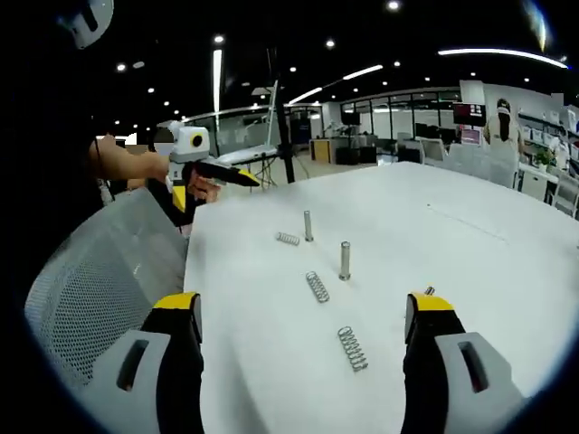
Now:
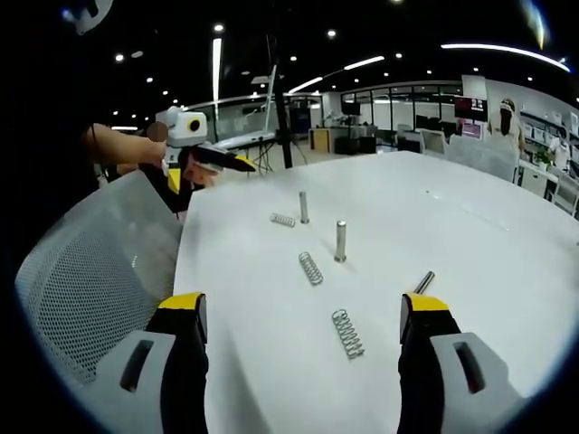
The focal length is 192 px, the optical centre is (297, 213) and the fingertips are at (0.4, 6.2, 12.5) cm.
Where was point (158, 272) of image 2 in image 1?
[164, 287]
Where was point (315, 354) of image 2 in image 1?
[322, 368]
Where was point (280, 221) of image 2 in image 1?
[285, 239]
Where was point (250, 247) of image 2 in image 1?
[256, 266]
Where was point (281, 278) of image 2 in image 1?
[289, 296]
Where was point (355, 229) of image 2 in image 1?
[357, 246]
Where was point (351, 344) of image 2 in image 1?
[356, 358]
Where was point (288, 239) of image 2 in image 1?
[293, 257]
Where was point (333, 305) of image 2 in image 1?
[339, 322]
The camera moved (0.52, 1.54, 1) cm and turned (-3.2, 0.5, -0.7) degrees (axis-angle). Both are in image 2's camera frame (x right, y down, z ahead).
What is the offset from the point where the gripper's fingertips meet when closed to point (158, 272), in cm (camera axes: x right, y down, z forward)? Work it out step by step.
Match in image 1: (164, 287)
Lens distortion: too large to triangulate
Depth by eye ≈ 23.7 cm
Right of the camera ≈ -22.1 cm
Down from the camera ≈ 9.4 cm
Offset = (right, down, depth) - fingertips = (-22.1, 9.4, 23.7) - (0.4, 6.2, 12.5) = (-22.5, 3.2, 11.2) cm
Would the fingertips close on that exact spot? no
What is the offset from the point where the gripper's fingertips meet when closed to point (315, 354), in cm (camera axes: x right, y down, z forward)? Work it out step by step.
Match in image 1: (322, 368)
Lens distortion: too large to triangulate
Depth by eye ≈ 13.7 cm
Right of the camera ≈ 1.6 cm
Down from the camera ≈ 12.6 cm
Offset = (right, down, depth) - fingertips = (1.6, 12.6, 13.7) - (0.4, 6.2, 12.5) = (1.2, 6.4, 1.2) cm
Would the fingertips close on that exact spot? no
